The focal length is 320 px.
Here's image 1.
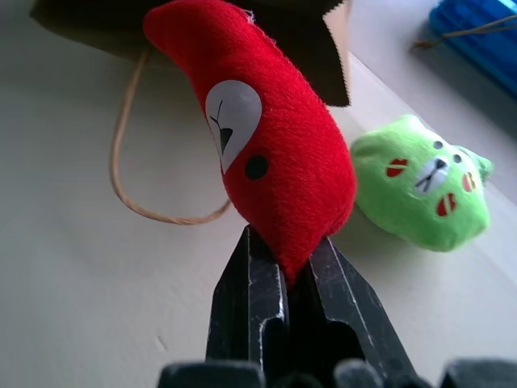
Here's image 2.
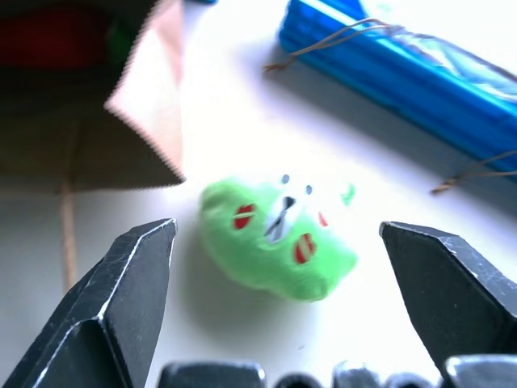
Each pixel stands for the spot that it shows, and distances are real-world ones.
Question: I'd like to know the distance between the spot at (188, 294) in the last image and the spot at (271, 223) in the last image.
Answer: roughly 6.1 centimeters

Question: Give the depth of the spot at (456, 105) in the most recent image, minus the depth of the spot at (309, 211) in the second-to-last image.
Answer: 19.0 centimeters

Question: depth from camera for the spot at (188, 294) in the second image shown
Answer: roughly 17.5 centimeters

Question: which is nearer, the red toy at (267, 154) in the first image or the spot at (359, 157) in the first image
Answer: the red toy at (267, 154) in the first image

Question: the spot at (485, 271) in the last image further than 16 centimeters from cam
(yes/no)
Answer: no

